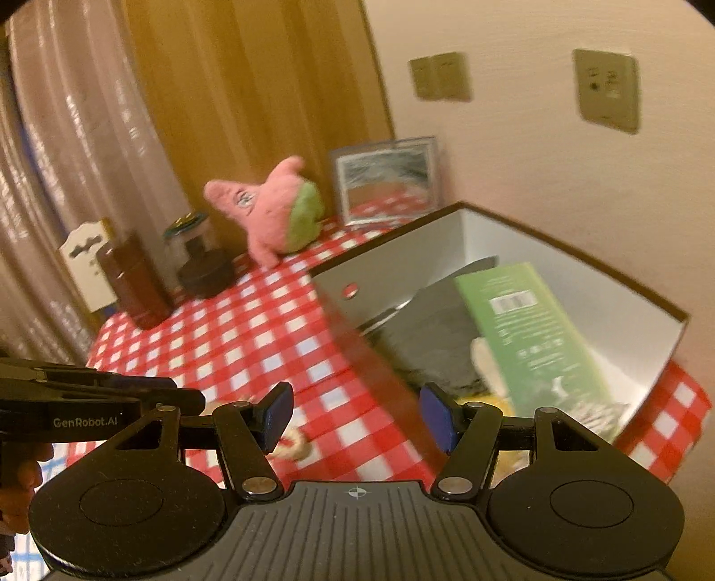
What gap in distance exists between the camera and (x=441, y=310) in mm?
382

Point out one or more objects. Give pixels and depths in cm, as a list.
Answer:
- pink star plush (273, 215): 61.9 cm

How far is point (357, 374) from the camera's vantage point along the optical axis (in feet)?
1.311

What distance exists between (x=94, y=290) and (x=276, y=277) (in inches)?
47.98

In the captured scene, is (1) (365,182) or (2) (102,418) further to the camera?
(1) (365,182)

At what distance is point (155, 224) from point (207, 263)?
1037 millimetres

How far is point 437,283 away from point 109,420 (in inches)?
16.23

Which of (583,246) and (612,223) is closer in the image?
(612,223)

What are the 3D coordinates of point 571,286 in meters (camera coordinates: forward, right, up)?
(0.326, 0.246, 0.025)

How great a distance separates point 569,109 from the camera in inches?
11.74

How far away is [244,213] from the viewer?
638 millimetres

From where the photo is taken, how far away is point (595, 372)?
0.242m

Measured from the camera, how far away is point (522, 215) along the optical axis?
484 millimetres

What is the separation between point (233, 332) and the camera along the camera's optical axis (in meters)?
0.540

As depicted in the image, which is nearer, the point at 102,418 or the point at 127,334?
the point at 102,418

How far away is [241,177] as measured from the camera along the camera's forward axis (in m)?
0.669

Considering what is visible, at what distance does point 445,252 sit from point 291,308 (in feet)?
0.864

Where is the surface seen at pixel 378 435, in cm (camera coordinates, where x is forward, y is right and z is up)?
(33.5, 2.4, -13.5)
